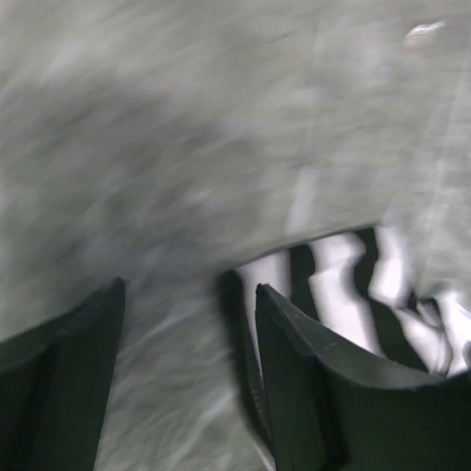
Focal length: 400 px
To be level with the striped cloth at 347,279, the gripper must still advance thirty-six millimetres.
Relative to the gripper, the striped cloth at 347,279 is on the right.
